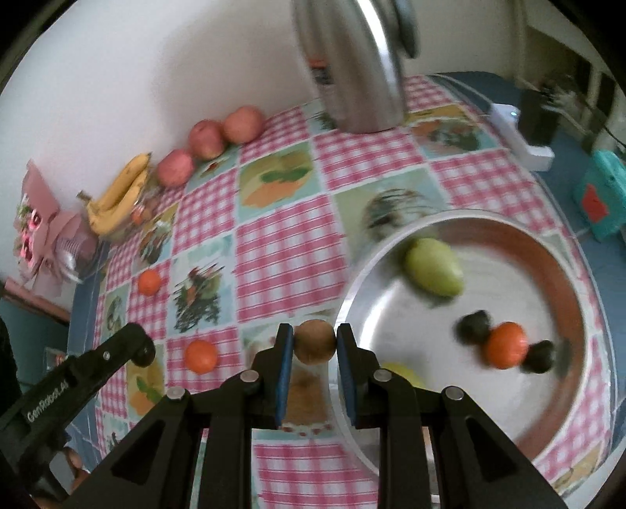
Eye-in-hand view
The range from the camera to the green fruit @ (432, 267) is 157 mm.
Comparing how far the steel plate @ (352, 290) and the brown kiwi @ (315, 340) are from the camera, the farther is the steel plate.
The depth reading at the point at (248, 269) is 251 mm.
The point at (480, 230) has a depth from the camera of 163 mm.
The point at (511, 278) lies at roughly 156 mm from the camera.
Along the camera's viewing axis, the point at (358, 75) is 204 mm out.
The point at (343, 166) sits 262 mm from the camera.
